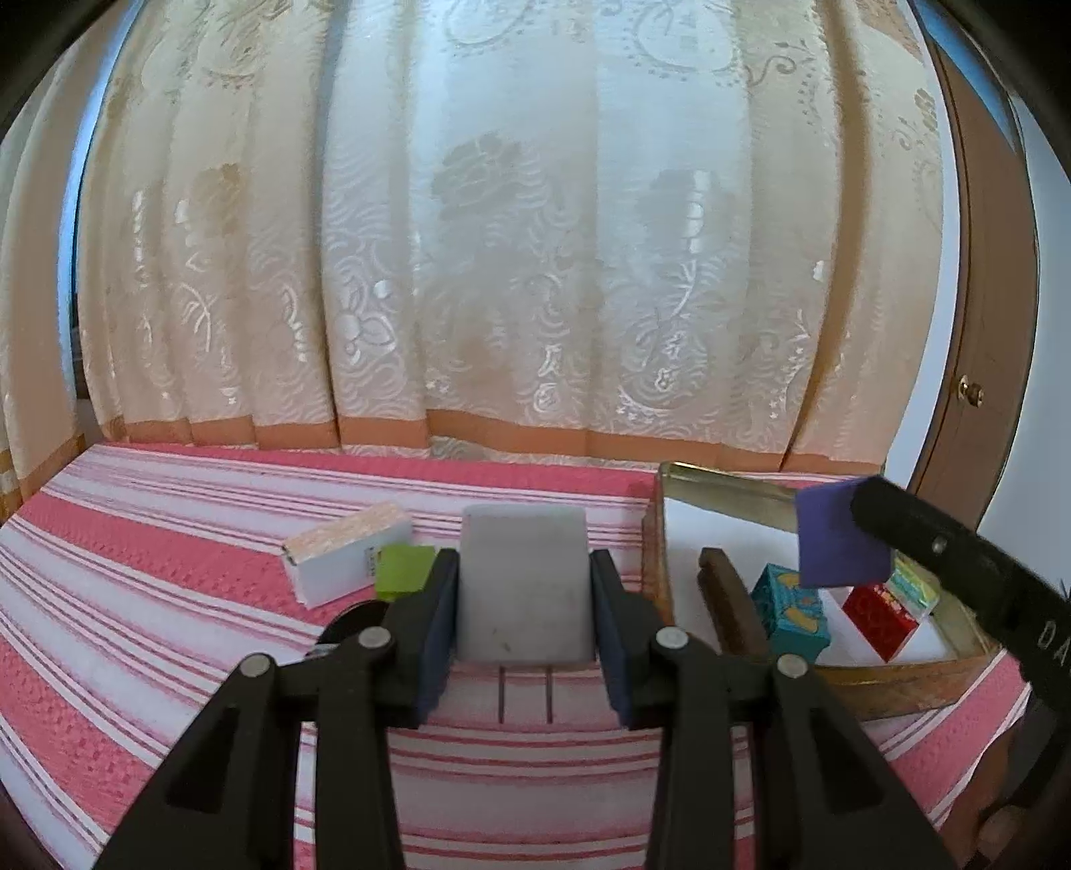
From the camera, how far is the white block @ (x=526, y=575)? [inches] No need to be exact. 4 in.
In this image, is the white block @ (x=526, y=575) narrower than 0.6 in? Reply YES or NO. NO.
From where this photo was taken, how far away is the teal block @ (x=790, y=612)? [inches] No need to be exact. 7 in.
